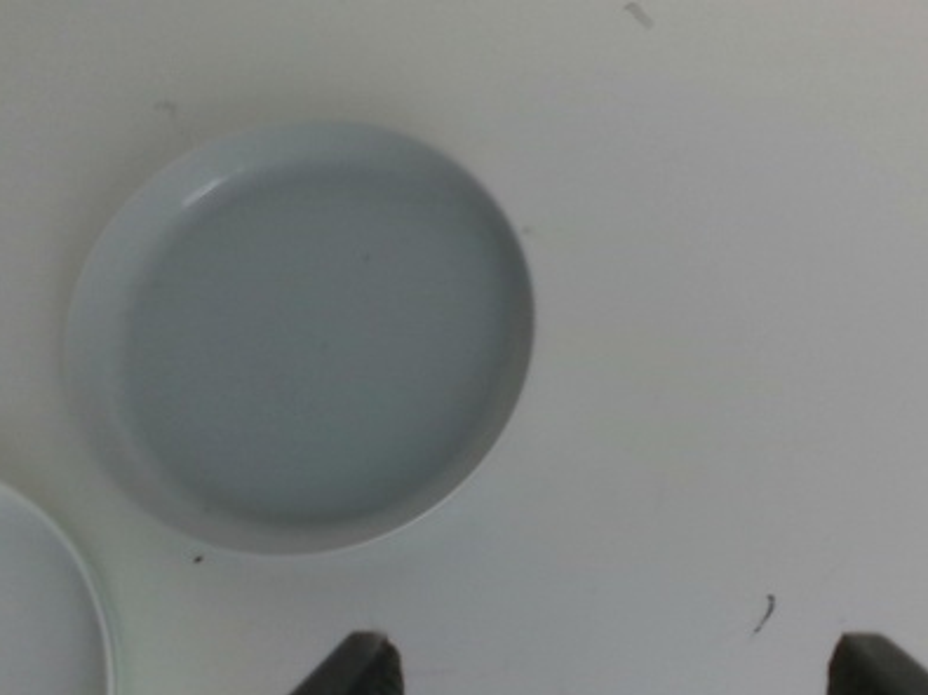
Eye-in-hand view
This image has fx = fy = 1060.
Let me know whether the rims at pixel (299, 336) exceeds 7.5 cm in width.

yep

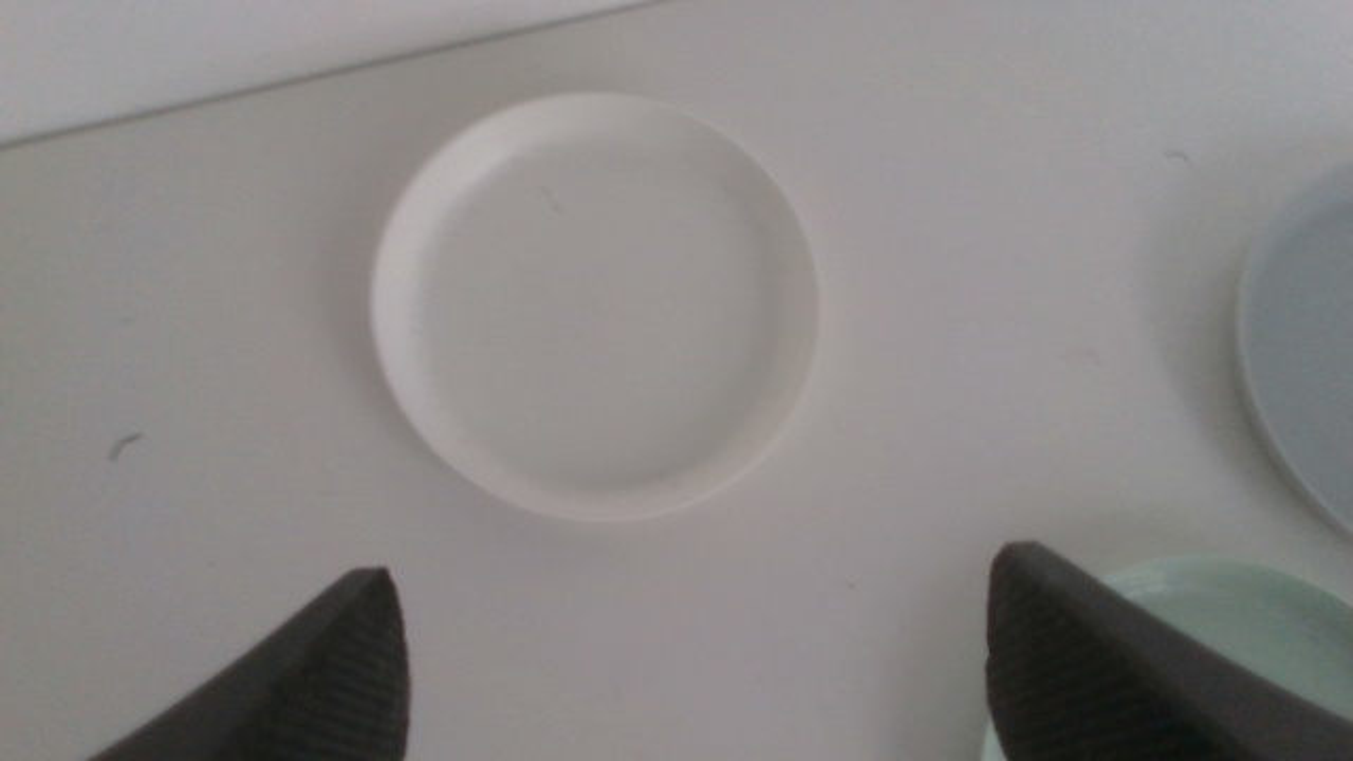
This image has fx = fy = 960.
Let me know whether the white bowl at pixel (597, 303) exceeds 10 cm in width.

yep

